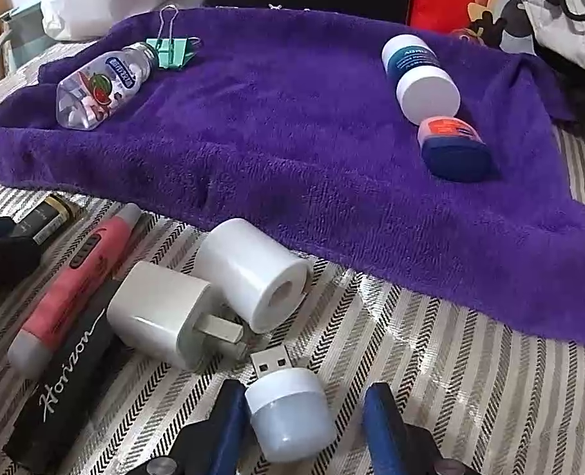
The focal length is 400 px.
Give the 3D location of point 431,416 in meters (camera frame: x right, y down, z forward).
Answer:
(0.046, 0.057, 0.114)

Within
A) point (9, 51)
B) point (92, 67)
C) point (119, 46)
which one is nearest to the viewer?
point (92, 67)

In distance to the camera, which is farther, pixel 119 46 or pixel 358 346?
pixel 119 46

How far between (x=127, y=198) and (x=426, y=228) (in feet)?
0.43

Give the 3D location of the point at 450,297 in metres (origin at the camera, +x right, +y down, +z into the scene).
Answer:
(0.060, 0.022, 0.140)

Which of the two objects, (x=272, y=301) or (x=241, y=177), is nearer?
(x=272, y=301)

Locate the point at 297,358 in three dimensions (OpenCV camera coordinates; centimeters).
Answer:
(0.2, 4.1, 13.0)

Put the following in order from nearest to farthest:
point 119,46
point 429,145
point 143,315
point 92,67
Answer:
point 143,315 → point 429,145 → point 92,67 → point 119,46

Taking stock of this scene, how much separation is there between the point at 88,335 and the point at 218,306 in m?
0.05

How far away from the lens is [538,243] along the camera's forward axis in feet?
0.39

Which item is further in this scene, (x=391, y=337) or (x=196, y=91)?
(x=196, y=91)

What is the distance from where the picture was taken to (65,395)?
109mm

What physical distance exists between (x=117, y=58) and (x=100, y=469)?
0.25 m

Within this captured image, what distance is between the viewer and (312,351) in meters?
0.13

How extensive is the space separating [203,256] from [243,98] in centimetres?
14.8

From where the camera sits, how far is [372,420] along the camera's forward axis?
9.2 centimetres

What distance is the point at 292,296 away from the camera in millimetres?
135

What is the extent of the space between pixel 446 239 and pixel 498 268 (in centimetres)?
2.2

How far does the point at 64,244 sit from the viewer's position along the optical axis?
17.0cm

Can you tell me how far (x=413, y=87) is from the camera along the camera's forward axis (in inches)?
7.98

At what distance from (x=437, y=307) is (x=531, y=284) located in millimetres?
37

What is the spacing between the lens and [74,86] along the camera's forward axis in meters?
0.22

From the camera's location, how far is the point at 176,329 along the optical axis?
0.11 metres
